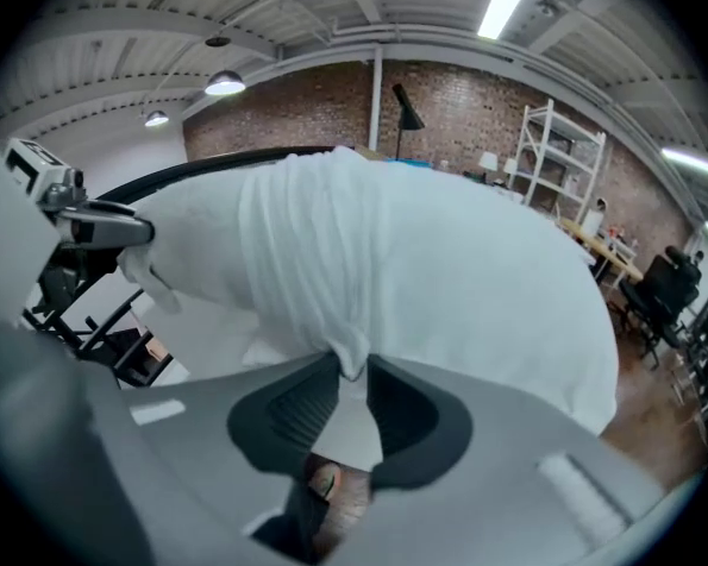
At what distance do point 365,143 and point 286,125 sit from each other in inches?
61.50

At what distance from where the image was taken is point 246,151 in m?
0.742

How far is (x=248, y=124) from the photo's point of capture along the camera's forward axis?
2528mm

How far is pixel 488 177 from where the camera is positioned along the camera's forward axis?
199.6 centimetres

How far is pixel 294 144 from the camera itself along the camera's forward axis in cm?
261.9

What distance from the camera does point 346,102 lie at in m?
1.969

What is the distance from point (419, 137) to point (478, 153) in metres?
0.891

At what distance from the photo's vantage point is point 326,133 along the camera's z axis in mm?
2367

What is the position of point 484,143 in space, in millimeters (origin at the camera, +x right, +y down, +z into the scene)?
(1842, -1903, 1734)

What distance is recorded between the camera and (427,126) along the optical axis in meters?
1.884

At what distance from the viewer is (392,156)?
7.586ft

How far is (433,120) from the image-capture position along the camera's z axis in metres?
1.801

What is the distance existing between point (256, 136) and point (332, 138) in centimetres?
175.6

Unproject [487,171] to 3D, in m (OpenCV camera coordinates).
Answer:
(1.941, -1.567, 1.955)

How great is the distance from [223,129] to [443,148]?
465.9 centimetres

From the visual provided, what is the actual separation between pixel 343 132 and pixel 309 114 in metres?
0.703

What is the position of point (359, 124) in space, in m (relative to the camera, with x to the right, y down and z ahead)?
(0.098, -2.411, 2.146)
